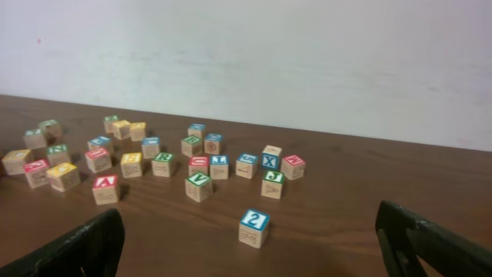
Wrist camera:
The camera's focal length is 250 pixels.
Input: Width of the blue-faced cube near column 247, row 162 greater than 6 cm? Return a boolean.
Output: False
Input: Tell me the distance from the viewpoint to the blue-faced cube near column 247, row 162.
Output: 42.3 cm.
